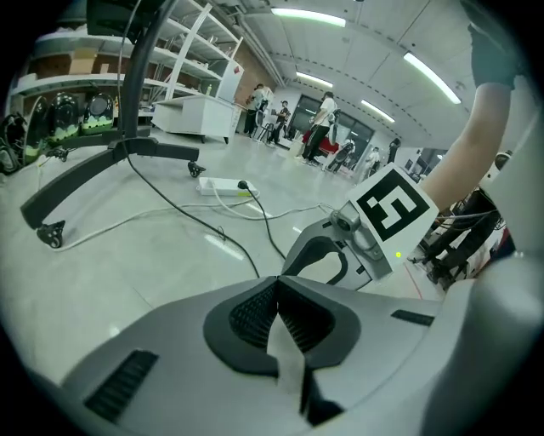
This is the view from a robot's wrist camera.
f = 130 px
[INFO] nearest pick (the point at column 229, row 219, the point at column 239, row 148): The point at column 229, row 219.
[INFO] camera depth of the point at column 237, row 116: 282 centimeters.
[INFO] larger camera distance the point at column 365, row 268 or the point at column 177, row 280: The point at column 177, row 280.
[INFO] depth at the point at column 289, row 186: 88 centimeters.
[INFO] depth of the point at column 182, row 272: 19 centimeters.
